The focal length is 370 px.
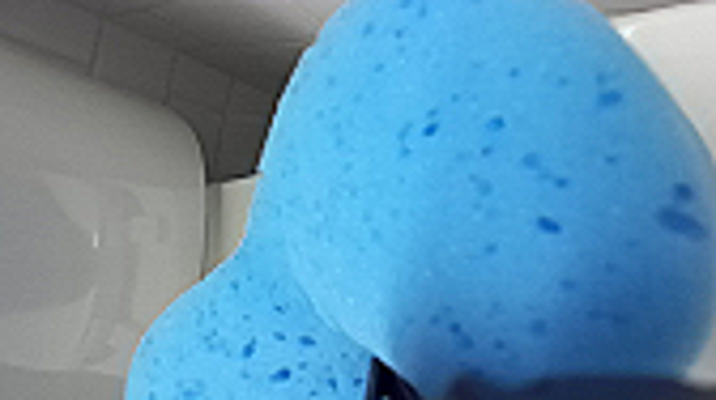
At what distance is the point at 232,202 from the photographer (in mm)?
331

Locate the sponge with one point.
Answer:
(449, 214)

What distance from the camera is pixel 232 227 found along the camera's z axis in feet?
1.072

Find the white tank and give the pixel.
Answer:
(91, 214)
